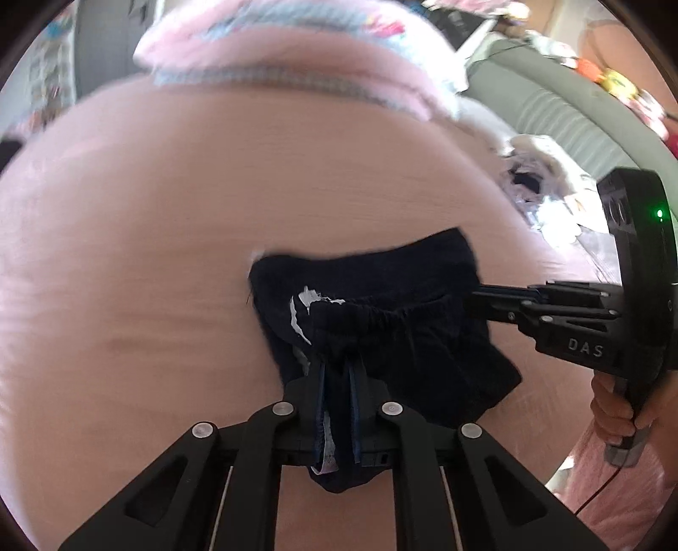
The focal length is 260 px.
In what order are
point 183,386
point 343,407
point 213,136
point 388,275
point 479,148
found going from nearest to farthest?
point 343,407, point 183,386, point 388,275, point 213,136, point 479,148

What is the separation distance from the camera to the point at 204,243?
0.196 metres

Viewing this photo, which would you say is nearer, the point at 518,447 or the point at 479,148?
the point at 518,447

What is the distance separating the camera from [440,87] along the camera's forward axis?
0.504 metres

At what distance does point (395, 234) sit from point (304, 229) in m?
0.093

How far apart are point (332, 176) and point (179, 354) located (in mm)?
253

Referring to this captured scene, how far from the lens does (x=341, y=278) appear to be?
194 mm

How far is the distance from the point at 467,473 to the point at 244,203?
10.19 inches

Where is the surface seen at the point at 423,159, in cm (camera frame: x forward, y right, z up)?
(39.9, 15.2, 22.6)

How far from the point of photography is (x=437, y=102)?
0.524m

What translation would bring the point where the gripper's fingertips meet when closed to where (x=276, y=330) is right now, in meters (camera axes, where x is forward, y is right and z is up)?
(0.024, -0.036, 0.009)

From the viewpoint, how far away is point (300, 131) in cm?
35.5

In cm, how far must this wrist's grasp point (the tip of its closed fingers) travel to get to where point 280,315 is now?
4.9

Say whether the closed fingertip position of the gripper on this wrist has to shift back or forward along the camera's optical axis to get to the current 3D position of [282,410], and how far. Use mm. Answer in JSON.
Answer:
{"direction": "back", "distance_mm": 58}

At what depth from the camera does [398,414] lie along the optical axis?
7.2 cm

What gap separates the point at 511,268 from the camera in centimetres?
28.6

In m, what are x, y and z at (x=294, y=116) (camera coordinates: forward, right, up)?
(0.393, -0.075, 0.310)

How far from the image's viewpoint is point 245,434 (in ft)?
0.203

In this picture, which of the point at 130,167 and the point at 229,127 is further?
the point at 229,127

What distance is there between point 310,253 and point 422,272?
95mm

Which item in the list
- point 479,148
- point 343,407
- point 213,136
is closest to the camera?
point 343,407

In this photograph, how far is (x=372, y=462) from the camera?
6.3 cm

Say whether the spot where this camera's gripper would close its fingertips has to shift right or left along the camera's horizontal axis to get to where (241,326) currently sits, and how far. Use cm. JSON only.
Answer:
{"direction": "left", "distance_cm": 6.3}

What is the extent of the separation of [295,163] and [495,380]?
31.3 centimetres

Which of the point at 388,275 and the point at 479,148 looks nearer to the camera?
the point at 388,275

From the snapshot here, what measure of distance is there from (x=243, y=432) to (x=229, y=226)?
190mm

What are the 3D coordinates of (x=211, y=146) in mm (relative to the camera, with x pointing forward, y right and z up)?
(290, -171, 196)
